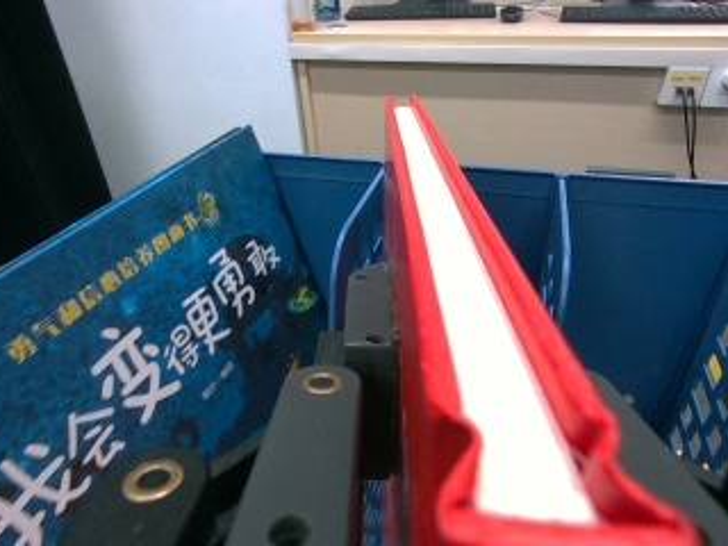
How far is the beige desk at [531, 103] from the point at [515, 174]? -> ~1.137m
Could you estimate how far the beige desk at [531, 103] is from the camera? -> ~1.241m
From where the camera stands, is the point at [269, 194] or the point at [64, 456] closer? -> the point at [64, 456]
Could you check which is nearer to the camera, the point at [565, 178] or the point at [447, 103]? -> the point at [565, 178]
Give me the depth of the point at [55, 424]. -> ~0.164m
What's the depth of the point at [692, 208] in this frame? -> ~0.216m
What's the distance from my viewpoint to the point at [515, 174]? -> ~0.231m
